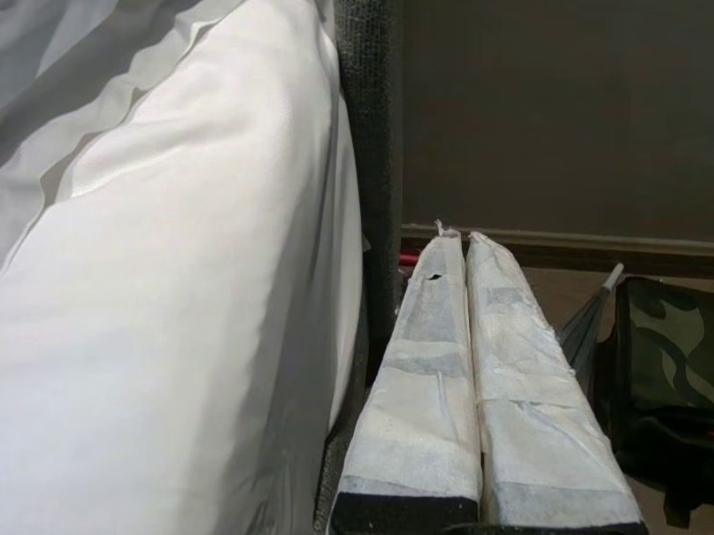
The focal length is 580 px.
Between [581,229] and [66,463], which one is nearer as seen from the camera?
[66,463]

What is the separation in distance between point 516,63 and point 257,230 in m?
0.530

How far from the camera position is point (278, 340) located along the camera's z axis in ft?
0.978

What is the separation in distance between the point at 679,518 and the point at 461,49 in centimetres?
67.5

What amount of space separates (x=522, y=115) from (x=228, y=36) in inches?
19.73

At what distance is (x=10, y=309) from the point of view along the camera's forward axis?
259 millimetres

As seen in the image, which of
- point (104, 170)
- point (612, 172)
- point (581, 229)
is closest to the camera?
point (104, 170)

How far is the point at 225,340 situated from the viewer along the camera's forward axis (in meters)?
0.270

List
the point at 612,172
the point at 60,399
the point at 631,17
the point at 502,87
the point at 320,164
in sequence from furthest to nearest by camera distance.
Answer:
1. the point at 612,172
2. the point at 502,87
3. the point at 631,17
4. the point at 320,164
5. the point at 60,399

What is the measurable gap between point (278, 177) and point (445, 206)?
0.623m

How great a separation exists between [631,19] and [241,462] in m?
0.659

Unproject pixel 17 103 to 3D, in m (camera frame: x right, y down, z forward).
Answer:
(-0.164, -0.080, 0.294)

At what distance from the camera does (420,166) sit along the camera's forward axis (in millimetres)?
869

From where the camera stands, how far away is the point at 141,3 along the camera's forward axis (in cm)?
35.8

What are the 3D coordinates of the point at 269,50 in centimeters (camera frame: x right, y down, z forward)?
(-5.6, -14.2, 38.6)

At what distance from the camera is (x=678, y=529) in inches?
27.79

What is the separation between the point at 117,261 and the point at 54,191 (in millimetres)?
60

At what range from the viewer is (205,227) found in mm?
301

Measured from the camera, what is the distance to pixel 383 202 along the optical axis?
564 mm

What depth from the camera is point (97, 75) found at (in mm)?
339

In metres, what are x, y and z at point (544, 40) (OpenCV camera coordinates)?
(0.229, -0.277, 0.685)

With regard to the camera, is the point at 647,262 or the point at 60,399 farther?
the point at 647,262
